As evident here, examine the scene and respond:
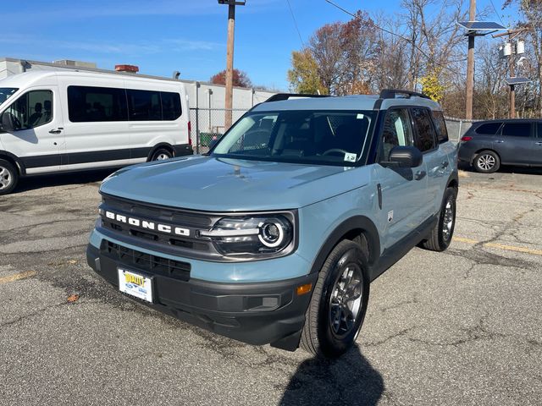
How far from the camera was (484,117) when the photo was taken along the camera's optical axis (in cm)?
3138

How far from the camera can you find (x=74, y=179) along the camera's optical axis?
1108cm

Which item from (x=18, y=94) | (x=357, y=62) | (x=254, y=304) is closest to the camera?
(x=254, y=304)

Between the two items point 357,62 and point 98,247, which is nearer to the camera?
point 98,247

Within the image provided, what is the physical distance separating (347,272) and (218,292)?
1.06 metres

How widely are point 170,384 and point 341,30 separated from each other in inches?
2089

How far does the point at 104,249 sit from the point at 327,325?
166cm

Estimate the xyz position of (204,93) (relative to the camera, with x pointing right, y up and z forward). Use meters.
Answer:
(-3.27, 5.39, 21.66)

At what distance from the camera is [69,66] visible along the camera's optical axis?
14945 mm

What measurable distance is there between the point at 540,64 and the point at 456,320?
31.3 meters

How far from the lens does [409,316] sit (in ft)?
12.5

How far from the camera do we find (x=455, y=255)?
5.60m

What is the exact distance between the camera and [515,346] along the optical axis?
3.33 meters

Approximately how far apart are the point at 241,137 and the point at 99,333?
2.22 m

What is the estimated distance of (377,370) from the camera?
298 cm

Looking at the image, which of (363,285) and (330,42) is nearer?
(363,285)

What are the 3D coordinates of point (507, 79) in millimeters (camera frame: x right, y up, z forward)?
(11974, 6233, 22281)

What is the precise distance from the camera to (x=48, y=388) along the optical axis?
2691 mm

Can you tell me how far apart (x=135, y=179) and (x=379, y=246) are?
6.39ft

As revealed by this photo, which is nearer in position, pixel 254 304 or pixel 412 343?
pixel 254 304

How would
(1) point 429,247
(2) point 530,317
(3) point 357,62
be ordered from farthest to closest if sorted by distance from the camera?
(3) point 357,62, (1) point 429,247, (2) point 530,317

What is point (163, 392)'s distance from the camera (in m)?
2.69

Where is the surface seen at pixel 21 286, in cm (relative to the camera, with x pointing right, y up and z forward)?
(-240, -80, 423)
